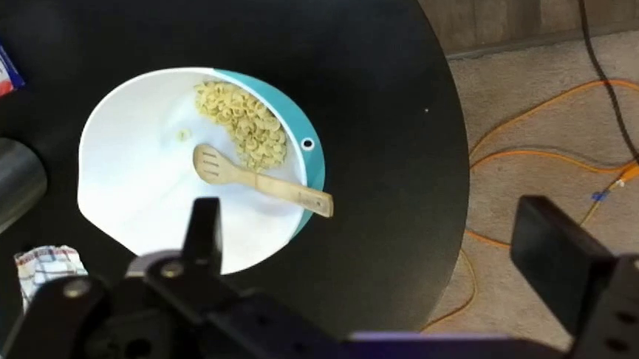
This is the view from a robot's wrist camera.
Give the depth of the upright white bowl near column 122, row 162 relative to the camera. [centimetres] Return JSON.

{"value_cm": 72.5}

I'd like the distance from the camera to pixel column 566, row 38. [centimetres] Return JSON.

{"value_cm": 146.5}

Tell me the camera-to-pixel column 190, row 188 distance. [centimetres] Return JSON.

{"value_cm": 81.2}

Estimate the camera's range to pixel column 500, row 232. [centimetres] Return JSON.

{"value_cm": 172.2}

